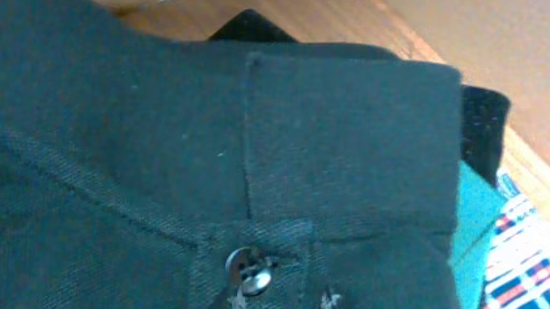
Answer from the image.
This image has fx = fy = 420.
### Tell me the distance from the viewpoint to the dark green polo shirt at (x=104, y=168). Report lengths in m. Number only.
0.167

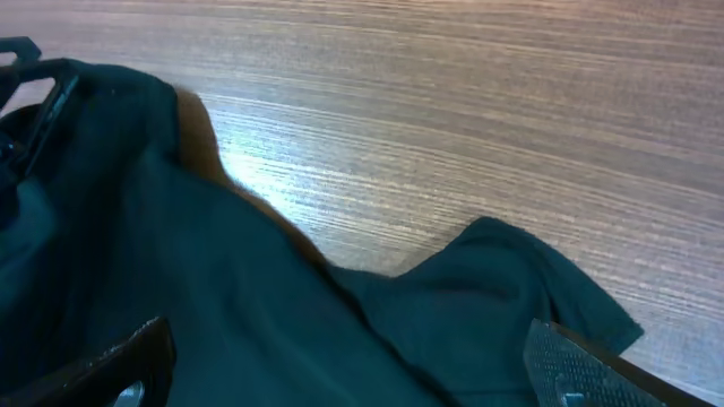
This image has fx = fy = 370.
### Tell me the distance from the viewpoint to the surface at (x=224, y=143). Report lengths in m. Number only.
0.273

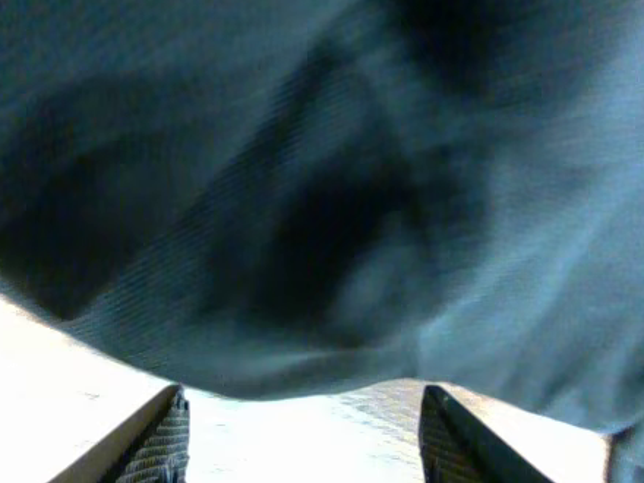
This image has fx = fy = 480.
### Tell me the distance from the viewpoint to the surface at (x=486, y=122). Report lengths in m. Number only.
0.124

